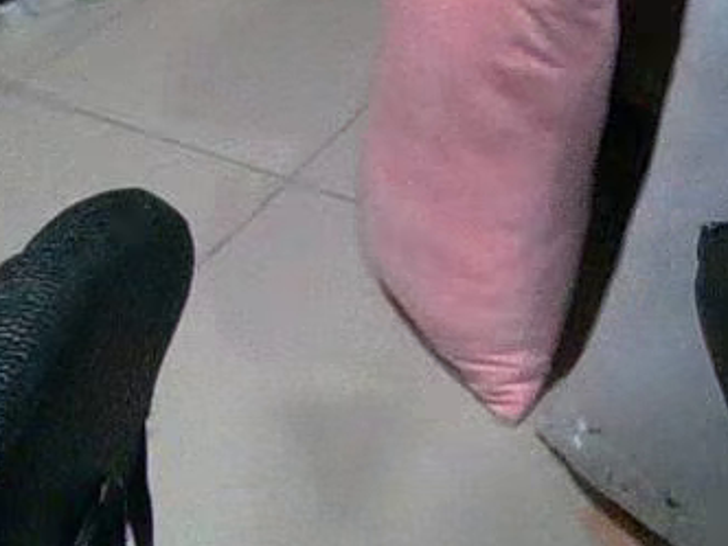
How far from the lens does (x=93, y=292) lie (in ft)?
0.24

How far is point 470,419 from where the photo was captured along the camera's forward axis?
73.5 cm

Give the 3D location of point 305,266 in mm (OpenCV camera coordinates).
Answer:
(-57, -8, 889)

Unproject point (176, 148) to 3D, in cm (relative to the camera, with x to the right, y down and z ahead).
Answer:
(-22.6, -15.3, 107.4)

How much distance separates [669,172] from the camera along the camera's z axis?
1.595ft

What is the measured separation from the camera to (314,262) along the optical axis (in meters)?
0.89

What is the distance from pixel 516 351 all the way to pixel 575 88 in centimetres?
21.7

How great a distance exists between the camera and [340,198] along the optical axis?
0.95 metres

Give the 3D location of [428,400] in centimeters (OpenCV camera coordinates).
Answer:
(5.4, 10.3, 75.4)

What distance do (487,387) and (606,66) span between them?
0.917ft

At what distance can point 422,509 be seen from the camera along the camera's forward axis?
69.0cm

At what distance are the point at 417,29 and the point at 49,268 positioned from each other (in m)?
0.60

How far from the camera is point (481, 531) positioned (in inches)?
26.29

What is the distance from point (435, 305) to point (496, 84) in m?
0.22

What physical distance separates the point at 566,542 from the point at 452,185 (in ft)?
0.87

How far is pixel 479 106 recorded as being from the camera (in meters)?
0.61

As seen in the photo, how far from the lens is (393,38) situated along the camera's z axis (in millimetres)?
688

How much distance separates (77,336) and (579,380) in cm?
59.1
